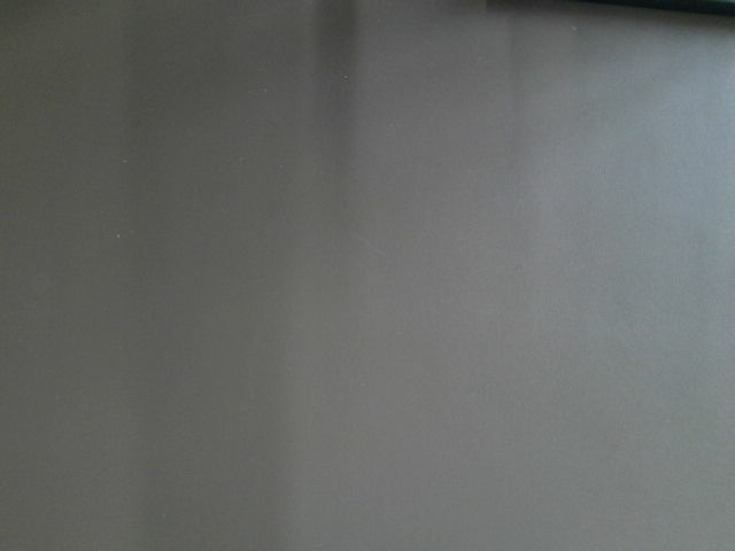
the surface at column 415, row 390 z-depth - 33.9 cm
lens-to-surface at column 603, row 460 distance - 34.3 cm
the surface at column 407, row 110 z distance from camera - 33.7 cm
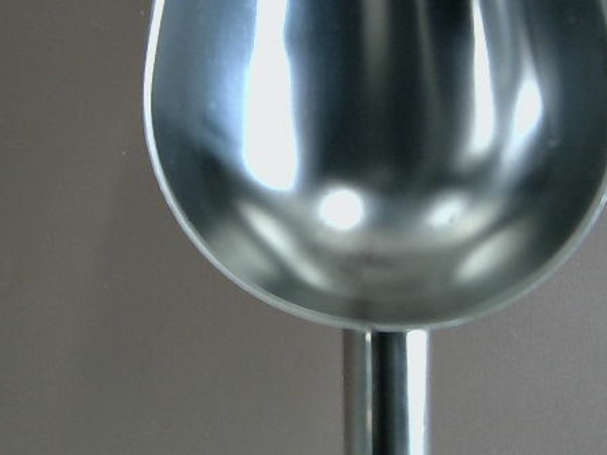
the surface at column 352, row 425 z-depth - 11.6 cm
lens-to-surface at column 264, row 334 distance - 27.9 cm
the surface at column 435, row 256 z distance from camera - 13.1 cm
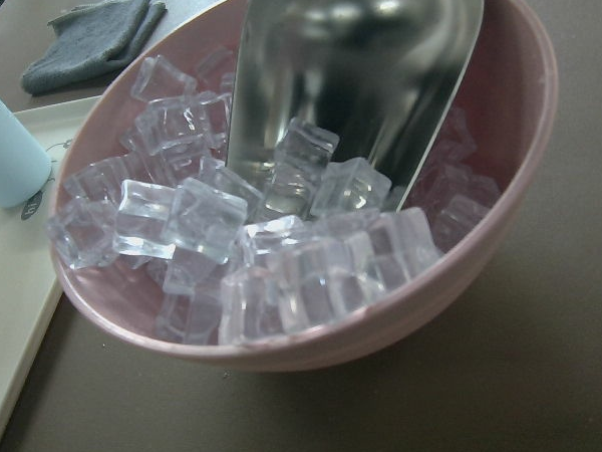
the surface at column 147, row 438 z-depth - 22.8 cm
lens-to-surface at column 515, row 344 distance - 19.7 cm
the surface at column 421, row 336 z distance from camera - 21.1 cm
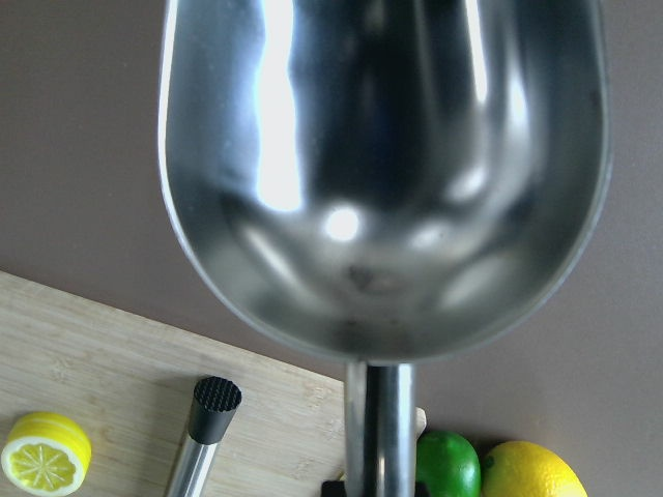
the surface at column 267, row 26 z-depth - 11.2 cm
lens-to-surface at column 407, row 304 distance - 12.1 cm
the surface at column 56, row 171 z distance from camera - 29.9 cm
